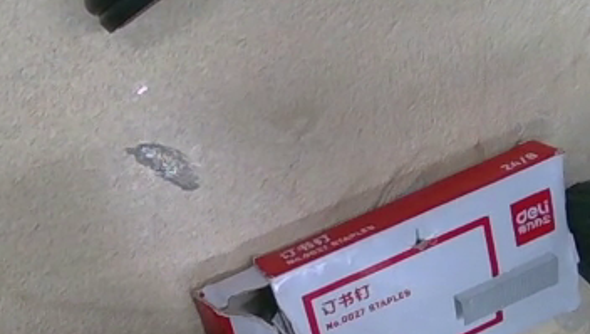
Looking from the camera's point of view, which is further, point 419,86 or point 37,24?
point 419,86

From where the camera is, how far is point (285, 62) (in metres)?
0.135

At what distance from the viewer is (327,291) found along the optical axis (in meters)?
0.140

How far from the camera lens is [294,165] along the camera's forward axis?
0.142 m

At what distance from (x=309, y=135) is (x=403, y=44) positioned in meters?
0.025

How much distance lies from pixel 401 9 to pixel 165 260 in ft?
0.215

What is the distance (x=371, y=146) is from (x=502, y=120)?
0.103ft

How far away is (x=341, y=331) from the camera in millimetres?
143

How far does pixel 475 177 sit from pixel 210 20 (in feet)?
0.212

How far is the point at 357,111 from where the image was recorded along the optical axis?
0.144m

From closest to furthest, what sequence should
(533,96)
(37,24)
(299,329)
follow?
(37,24), (299,329), (533,96)

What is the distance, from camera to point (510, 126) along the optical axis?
0.161 meters

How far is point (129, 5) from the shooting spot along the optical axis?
103 mm

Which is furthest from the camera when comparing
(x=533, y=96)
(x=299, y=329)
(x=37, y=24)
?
(x=533, y=96)

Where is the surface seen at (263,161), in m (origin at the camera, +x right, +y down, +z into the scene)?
(-0.006, -0.001, 0.139)

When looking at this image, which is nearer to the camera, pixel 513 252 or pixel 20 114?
pixel 20 114

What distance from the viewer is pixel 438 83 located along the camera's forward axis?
15.0cm

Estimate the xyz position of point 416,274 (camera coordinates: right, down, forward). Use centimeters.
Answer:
(2.4, 2.2, 14.6)

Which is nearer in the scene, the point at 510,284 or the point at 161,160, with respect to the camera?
the point at 161,160

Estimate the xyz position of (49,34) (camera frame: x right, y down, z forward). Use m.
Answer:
(-0.040, -0.021, 0.117)

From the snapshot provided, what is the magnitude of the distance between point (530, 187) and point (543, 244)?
1.4 centimetres

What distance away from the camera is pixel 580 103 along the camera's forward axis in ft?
0.546
